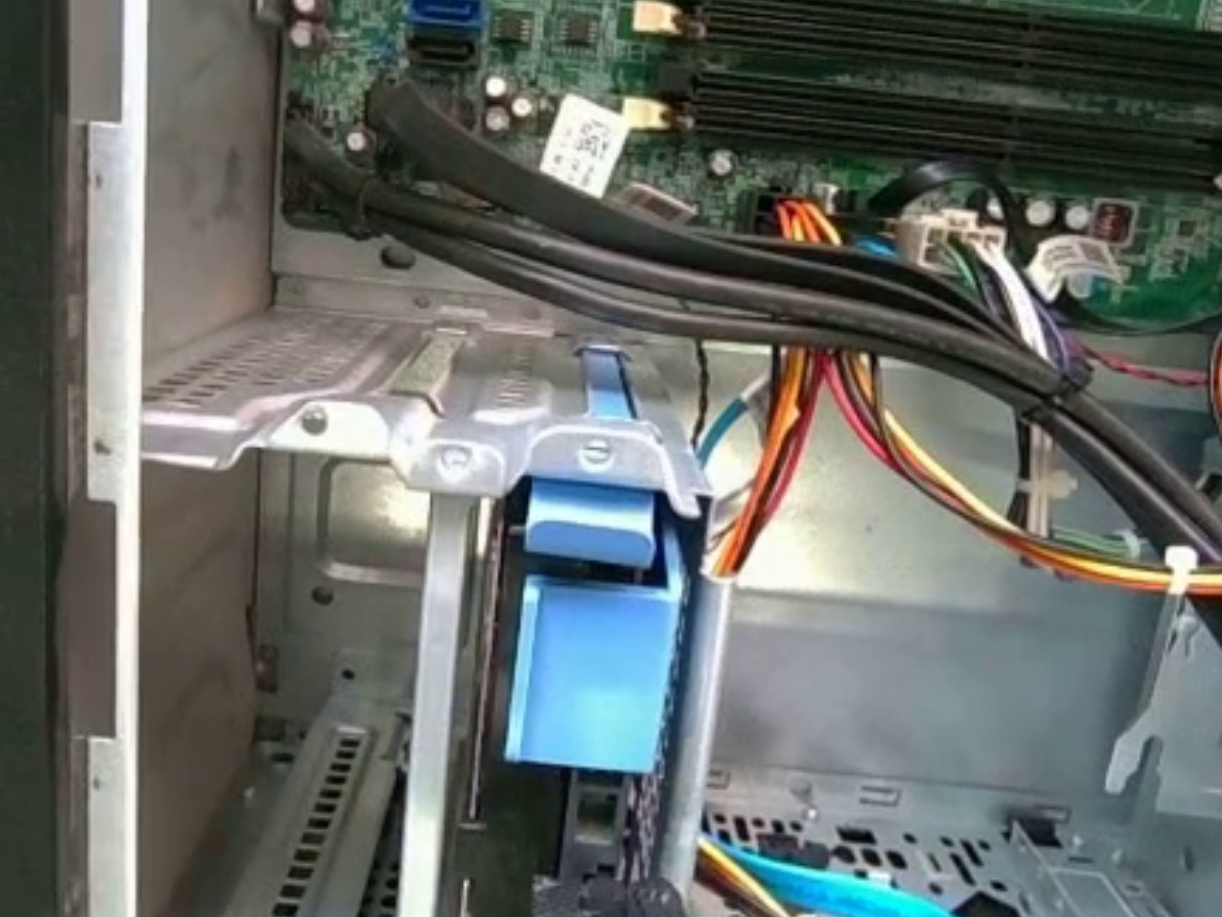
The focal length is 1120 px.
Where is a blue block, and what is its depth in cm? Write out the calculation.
Pixel: (598, 643)
Edges: (518, 633), (675, 653)
Apparent size = sqrt((675 - 518)^2 + (653 - 633)^2) = 158 px
True size ≈ 2.1 cm
Distance = focal length * true size / apparent size = 1120 * 2.1 / 158 = 14.9 cm
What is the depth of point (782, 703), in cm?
32.3
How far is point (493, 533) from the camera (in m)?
0.154
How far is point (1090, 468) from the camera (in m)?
0.221
